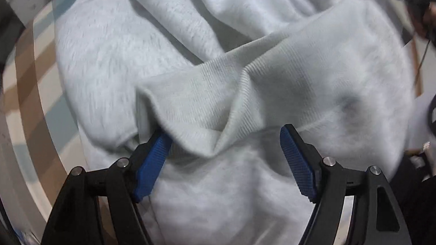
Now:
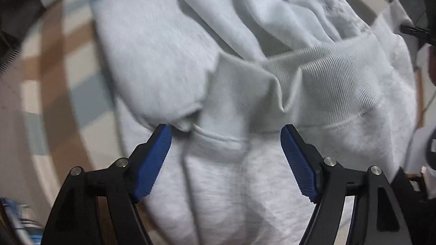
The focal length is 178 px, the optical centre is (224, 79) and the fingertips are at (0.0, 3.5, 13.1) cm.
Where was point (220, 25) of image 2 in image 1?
[168, 22]
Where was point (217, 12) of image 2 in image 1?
[166, 7]
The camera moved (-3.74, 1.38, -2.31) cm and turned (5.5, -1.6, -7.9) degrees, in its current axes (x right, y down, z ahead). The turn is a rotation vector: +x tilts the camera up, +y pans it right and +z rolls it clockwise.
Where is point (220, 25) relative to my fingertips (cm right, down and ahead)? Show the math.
In image 1: (168, 22)
Lens distortion: too large to triangulate
Depth by eye ≈ 20.9 cm
Right of the camera ≈ -0.5 cm
Down from the camera ≈ -6.5 cm
Offset = (right, down, depth) - fingertips = (-0.5, -6.5, 20.9) - (0.0, 3.5, 13.1) = (-0.5, -10.0, 7.8) cm
Between the fingers? no
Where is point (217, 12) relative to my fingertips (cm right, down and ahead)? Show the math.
In image 1: (166, 7)
Lens distortion: too large to triangulate
Depth by eye ≈ 21.5 cm
Right of the camera ≈ -0.9 cm
Down from the camera ≈ -8.5 cm
Offset = (right, down, depth) - fingertips = (-0.9, -8.5, 21.5) - (0.0, 3.5, 13.1) = (-0.9, -12.0, 8.4) cm
Between the fingers? no
